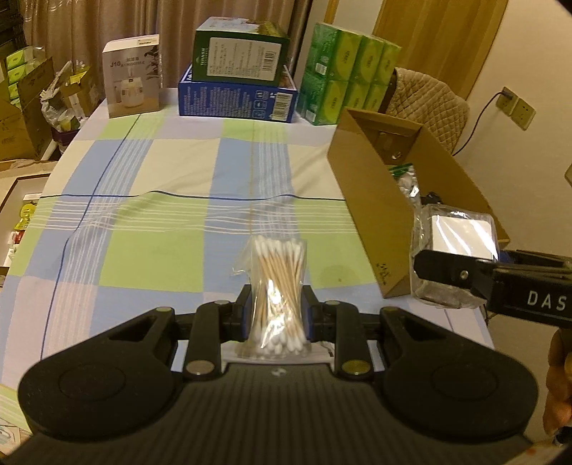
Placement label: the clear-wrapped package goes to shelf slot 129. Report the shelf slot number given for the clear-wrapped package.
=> Slot 129
For this image, is the spot at (131, 77) less than 10in away from the camera?
=> no
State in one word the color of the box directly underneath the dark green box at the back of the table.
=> Blue
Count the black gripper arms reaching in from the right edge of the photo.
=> Just one
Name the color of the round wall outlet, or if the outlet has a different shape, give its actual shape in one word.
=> Rectangular
